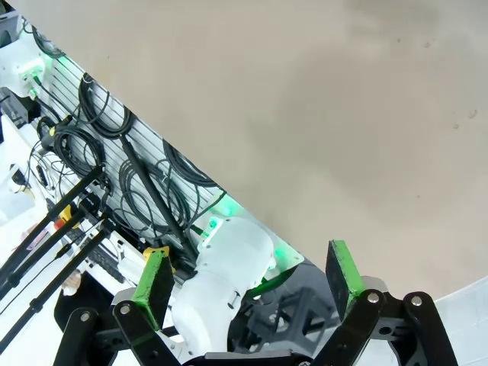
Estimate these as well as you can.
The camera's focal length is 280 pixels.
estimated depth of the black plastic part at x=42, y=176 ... 813mm.
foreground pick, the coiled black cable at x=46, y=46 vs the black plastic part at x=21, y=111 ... The coiled black cable.
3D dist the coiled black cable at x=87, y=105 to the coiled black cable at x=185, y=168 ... 312mm.
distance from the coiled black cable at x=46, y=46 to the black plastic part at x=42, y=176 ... 481mm.
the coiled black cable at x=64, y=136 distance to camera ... 687mm.
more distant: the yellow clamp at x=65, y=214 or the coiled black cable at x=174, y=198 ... The yellow clamp.
